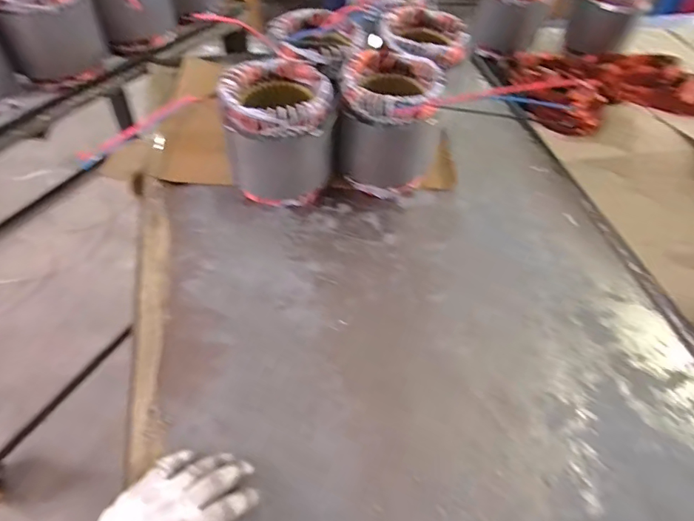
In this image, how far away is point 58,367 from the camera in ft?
4.951

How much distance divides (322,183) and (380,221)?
0.109m

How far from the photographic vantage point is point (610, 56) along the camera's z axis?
1111 millimetres

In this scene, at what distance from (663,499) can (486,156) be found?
0.546m

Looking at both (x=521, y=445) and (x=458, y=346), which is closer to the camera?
(x=521, y=445)

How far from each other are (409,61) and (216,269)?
41.0cm

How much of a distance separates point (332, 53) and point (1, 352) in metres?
1.496

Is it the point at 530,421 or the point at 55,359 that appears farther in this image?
the point at 55,359

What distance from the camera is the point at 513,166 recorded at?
799 mm

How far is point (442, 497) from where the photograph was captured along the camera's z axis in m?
0.458

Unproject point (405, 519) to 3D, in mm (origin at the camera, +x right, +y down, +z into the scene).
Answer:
(54, 242, 436)

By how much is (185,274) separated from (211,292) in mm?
47

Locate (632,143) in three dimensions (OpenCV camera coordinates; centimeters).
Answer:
(54.4, -22.2, 88.7)

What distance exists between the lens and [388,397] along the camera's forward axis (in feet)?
1.721

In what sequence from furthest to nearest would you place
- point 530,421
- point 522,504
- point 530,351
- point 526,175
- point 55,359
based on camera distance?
point 55,359 → point 526,175 → point 530,351 → point 530,421 → point 522,504

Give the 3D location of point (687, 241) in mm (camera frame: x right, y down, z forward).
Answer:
(545, -30, 747)

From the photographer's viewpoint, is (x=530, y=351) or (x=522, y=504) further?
(x=530, y=351)

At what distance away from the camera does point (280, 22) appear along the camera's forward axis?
29.04 inches

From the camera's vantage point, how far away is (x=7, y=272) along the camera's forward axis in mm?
1605

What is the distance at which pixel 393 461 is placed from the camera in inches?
18.78

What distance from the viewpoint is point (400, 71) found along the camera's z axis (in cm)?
69.3

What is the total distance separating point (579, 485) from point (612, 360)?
0.165 metres

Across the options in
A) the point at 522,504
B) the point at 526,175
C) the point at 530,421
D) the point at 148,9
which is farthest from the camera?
the point at 148,9
